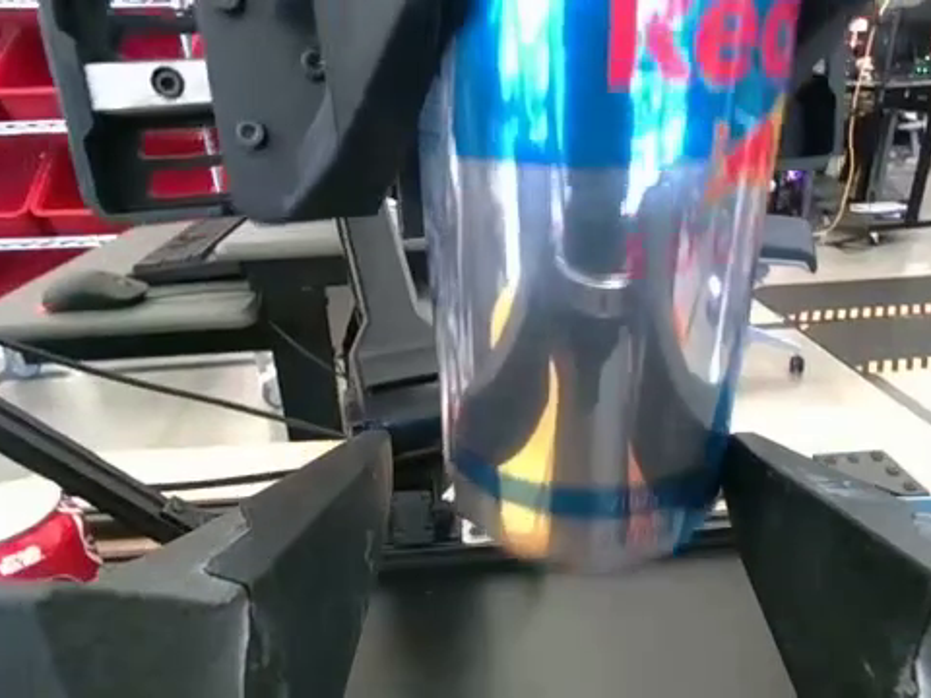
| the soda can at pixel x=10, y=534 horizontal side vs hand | Left. |
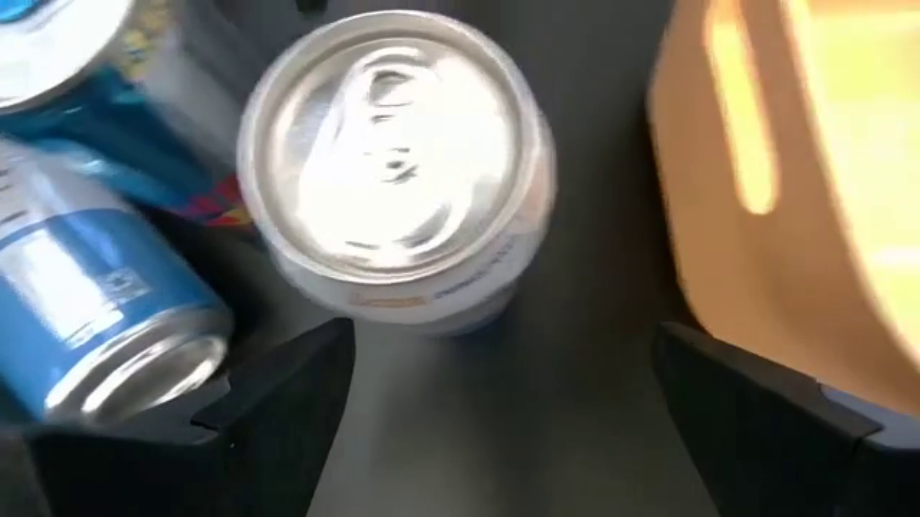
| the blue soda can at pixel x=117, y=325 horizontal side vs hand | Left. |
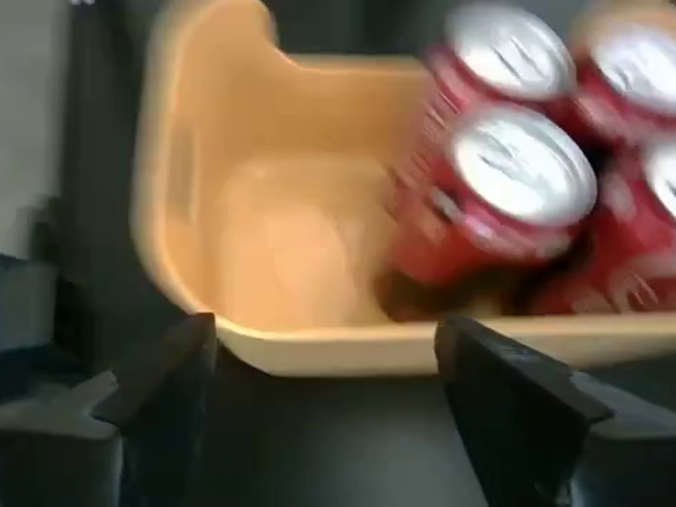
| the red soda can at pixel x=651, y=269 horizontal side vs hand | Right. |
